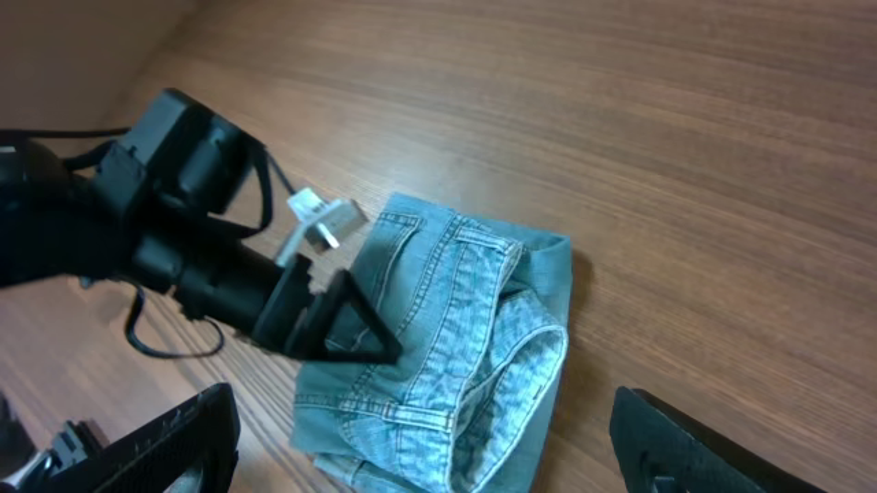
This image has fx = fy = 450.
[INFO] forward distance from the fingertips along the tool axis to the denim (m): 0.142
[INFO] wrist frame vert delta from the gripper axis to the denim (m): 0.154 down
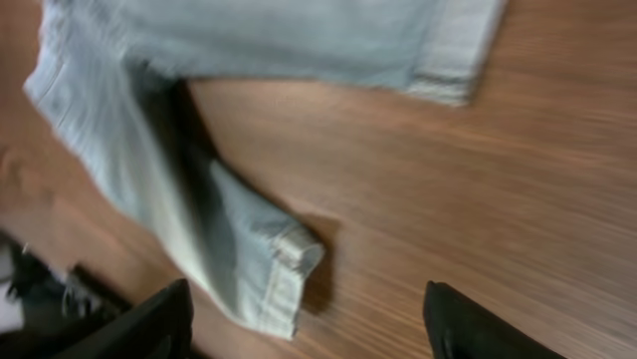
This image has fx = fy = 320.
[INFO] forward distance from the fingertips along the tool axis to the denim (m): 0.331
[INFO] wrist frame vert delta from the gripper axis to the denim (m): 0.056 up
